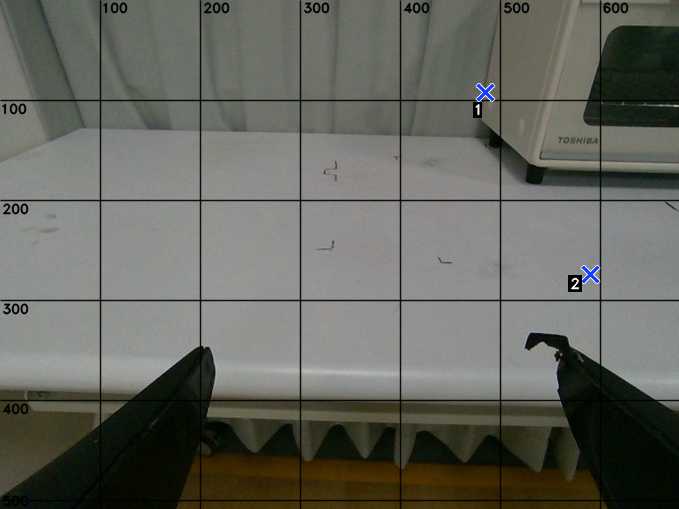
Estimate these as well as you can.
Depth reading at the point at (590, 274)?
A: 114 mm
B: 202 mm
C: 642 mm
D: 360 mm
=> D
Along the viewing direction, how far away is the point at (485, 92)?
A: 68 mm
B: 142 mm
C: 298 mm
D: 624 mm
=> D
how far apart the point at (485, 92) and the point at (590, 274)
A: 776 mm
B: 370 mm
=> B
